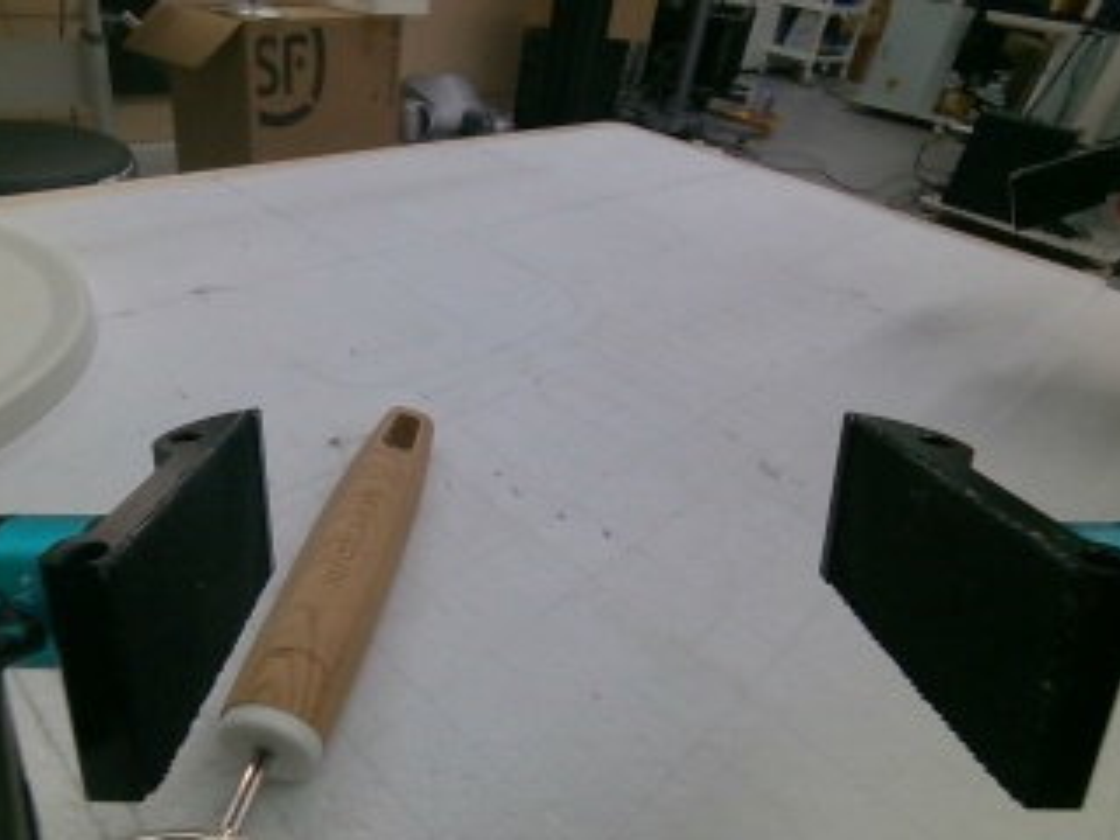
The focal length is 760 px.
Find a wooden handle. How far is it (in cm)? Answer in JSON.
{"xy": [302, 659], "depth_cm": 15.3}
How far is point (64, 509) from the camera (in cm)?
20.5
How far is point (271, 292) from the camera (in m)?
0.328
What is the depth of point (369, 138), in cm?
199.2
